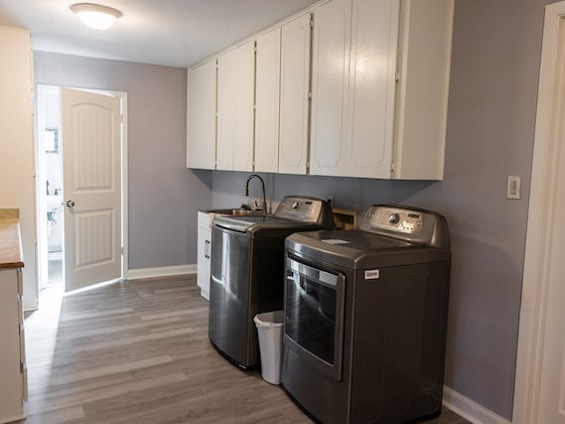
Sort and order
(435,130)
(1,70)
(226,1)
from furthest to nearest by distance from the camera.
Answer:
(1,70), (226,1), (435,130)

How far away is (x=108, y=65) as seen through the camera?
4.89 meters

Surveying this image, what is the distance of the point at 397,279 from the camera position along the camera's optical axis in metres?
2.20

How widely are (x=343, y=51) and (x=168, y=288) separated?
3.21 m

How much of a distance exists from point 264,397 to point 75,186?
121 inches

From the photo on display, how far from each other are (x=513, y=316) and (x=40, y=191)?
4.56 m

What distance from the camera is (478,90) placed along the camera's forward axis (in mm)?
2358

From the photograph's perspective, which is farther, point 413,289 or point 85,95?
point 85,95

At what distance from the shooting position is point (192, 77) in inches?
203

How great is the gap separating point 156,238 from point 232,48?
2.41 metres

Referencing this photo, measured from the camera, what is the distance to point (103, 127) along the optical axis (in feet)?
15.9

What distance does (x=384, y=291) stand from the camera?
2169 millimetres

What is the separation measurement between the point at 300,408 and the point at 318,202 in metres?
1.36

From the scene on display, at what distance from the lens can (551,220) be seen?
2.10 meters

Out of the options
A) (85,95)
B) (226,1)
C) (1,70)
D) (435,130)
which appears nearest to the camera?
(435,130)

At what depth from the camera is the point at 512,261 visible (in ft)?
7.27

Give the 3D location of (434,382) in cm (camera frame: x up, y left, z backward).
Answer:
(-91, -81, -243)

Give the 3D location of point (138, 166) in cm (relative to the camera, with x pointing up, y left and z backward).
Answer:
(52, 164, -519)

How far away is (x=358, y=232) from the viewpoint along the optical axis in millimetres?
2730

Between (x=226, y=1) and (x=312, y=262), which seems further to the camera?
(x=226, y=1)

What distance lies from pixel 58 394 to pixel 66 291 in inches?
84.3

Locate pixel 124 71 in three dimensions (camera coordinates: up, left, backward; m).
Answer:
(1.53, 1.72, -4.98)

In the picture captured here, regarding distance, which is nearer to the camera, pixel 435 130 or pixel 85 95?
pixel 435 130
